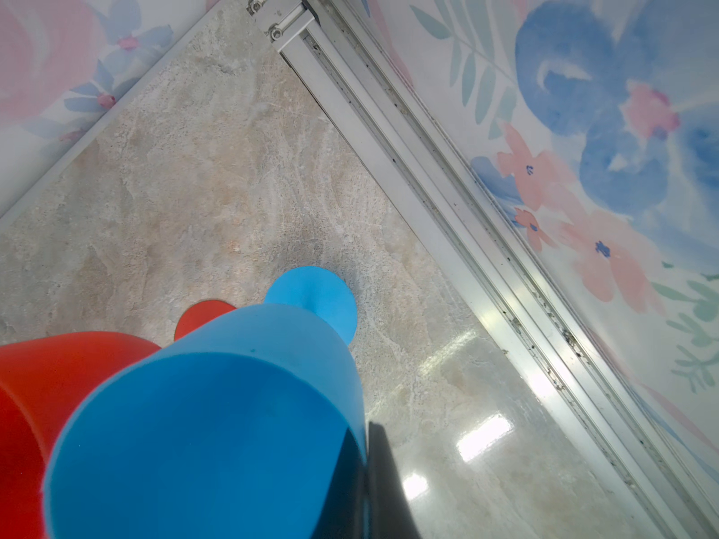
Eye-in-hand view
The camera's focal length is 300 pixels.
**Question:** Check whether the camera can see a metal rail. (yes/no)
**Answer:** yes

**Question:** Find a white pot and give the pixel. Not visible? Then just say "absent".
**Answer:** absent

